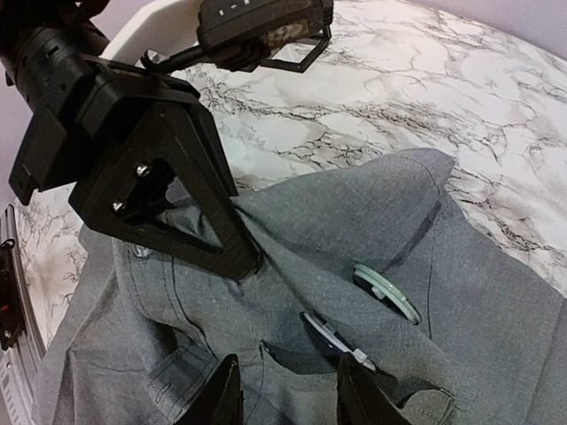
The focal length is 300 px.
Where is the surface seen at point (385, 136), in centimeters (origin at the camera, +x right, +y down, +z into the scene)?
(9.3, -6.9, 26.4)

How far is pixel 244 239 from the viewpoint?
0.126 metres

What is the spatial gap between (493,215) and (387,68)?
0.672 feet

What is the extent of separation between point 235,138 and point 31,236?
35.2 centimetres

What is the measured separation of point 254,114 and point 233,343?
0.802ft

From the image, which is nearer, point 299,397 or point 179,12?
point 179,12

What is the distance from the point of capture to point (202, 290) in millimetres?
141

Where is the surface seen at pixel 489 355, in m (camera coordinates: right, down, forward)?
(0.137, 0.096, 0.154)

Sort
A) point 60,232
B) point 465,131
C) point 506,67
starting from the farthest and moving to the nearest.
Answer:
point 60,232, point 506,67, point 465,131

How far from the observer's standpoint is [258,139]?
0.991ft

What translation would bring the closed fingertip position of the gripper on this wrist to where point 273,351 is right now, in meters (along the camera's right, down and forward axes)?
(-0.008, 0.025, 0.063)

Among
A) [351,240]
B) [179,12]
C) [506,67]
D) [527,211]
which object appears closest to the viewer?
[179,12]

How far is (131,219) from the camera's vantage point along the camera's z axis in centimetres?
12.3

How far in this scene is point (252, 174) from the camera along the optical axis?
282mm

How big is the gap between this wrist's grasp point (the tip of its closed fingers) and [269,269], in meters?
0.050

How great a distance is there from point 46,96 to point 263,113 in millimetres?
259

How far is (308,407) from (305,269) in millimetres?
91

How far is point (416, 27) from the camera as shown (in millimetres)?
339

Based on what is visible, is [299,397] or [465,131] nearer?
[299,397]

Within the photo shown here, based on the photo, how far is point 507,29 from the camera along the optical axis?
0.973 feet

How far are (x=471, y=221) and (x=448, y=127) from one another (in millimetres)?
100

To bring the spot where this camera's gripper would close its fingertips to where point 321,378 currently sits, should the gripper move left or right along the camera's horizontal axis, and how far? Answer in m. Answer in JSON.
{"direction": "right", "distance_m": 0.019}

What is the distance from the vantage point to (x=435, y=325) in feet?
0.559

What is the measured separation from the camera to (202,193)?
115 mm

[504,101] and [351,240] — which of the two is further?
[504,101]

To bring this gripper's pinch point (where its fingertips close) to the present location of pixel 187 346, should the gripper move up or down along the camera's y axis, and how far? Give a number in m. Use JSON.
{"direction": "down", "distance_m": 0.039}

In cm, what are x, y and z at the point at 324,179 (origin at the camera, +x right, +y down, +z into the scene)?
(1.8, -1.4, 13.3)
